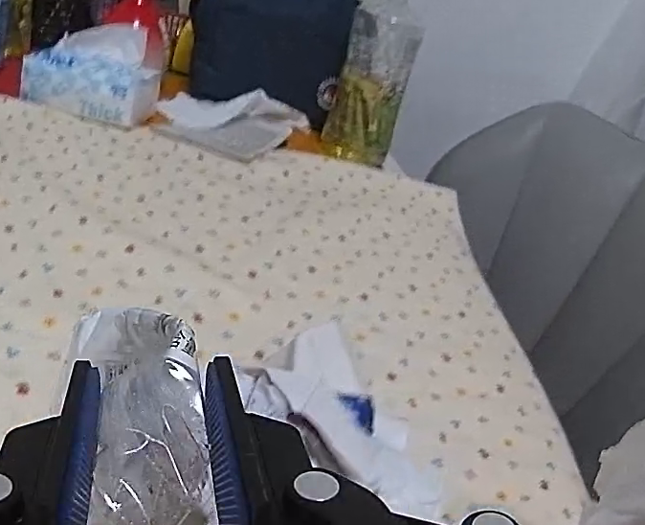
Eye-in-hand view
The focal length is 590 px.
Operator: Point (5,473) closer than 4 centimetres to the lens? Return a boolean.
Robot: False
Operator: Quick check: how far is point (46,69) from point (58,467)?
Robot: 575 millimetres.
